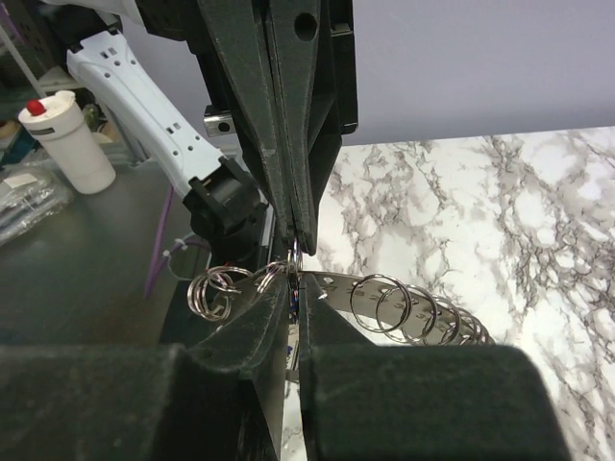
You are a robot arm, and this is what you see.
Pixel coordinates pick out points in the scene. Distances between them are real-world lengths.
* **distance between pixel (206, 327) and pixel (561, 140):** 66 centimetres
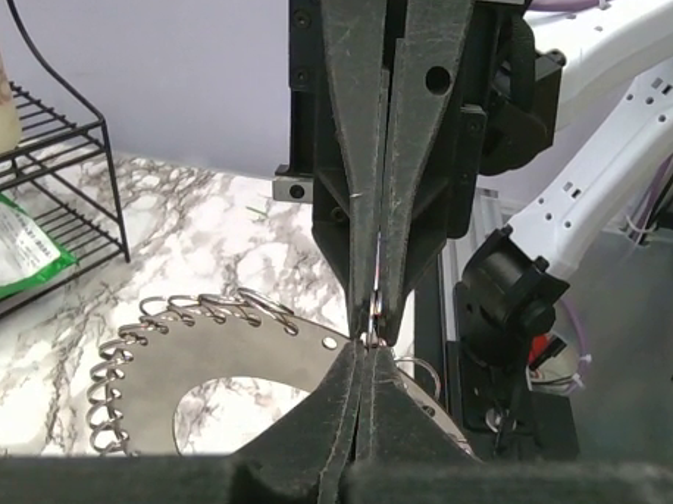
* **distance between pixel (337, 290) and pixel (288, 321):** 48 centimetres
